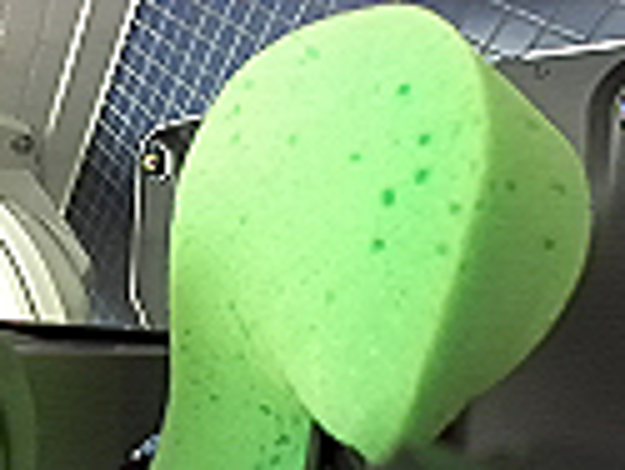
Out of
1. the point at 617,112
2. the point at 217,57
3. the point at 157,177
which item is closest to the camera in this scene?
the point at 617,112

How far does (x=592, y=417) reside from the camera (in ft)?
1.226

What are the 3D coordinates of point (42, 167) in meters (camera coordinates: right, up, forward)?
(-0.696, 0.175, 1.066)

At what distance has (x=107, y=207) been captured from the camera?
1.095 m

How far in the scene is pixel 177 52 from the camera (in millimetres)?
930

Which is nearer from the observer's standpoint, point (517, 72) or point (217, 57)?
point (517, 72)

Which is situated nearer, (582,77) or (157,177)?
(582,77)

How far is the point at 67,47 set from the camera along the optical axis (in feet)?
3.104

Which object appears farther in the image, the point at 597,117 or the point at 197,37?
the point at 197,37

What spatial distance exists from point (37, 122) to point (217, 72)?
48.0 centimetres

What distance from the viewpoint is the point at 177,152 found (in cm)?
58.4

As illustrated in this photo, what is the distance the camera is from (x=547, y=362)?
15.41 inches

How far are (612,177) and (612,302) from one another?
0.101 meters

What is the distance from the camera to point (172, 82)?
947 millimetres

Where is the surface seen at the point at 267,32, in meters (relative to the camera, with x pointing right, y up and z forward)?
(-0.086, 0.381, 0.819)

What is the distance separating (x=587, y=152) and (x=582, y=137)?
0.043 feet

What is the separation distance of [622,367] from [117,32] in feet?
3.721

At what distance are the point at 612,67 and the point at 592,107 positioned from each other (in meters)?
0.032

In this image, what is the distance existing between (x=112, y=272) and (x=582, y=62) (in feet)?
3.531

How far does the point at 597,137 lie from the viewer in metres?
0.375

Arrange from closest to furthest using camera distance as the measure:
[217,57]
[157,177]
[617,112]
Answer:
[617,112] → [157,177] → [217,57]

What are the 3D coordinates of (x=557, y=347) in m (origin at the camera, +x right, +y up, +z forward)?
(0.207, -0.096, 0.389)

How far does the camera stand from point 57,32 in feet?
2.994
